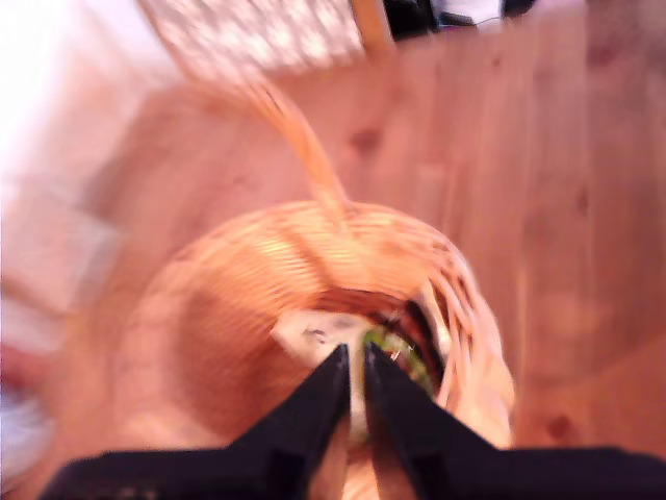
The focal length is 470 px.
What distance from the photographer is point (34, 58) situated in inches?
22.68

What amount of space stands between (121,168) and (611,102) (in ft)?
1.92

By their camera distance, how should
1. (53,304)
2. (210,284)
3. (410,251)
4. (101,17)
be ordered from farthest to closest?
(101,17), (53,304), (210,284), (410,251)

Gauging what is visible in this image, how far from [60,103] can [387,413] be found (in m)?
0.67

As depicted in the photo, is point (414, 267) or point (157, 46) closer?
point (414, 267)

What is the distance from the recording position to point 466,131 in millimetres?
445

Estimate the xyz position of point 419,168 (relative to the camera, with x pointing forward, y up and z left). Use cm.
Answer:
(44.3, 8.2, -7.5)

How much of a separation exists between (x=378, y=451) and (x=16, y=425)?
18.31 inches

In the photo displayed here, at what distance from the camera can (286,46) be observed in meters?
0.62

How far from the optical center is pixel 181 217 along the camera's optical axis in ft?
1.76

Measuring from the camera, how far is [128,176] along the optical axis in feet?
2.06

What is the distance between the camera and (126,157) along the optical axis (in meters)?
0.66

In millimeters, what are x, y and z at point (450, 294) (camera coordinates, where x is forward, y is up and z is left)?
(229, -19, -53)

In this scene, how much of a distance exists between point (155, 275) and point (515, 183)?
0.37 metres

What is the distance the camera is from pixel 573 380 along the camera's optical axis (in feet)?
0.98

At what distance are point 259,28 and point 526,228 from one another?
44.6 centimetres

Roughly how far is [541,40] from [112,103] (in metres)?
0.57

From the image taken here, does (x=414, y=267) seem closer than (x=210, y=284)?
Yes

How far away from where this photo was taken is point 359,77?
55.6 cm

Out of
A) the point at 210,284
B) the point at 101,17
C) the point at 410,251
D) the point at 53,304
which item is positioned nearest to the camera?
the point at 410,251

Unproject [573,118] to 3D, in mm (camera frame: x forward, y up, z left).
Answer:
(407, 118, -201)

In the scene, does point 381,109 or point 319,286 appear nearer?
point 319,286

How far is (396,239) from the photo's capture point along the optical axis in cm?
25.9
